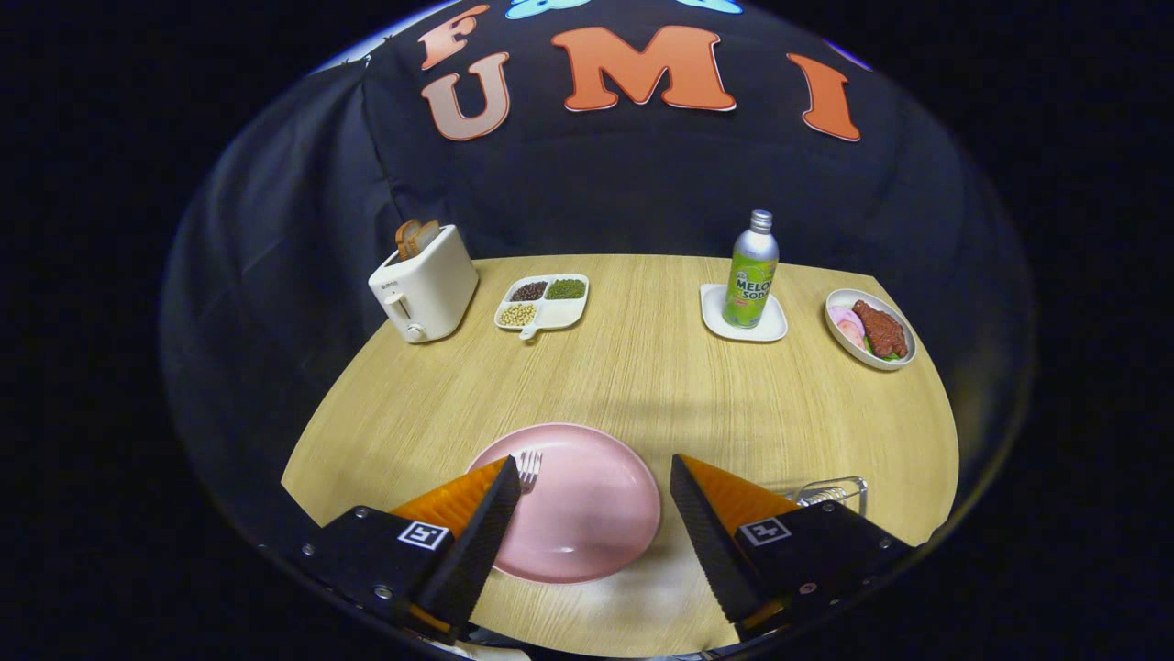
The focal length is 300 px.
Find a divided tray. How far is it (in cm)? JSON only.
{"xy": [542, 302], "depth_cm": 49.8}
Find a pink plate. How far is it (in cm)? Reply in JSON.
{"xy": [588, 513], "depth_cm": 24.4}
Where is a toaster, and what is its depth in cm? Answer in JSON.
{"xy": [423, 285], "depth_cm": 40.6}
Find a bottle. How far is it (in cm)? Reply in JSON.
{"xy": [750, 272], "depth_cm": 33.5}
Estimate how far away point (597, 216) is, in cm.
65.6
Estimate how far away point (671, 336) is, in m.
0.427
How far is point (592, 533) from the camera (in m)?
0.226
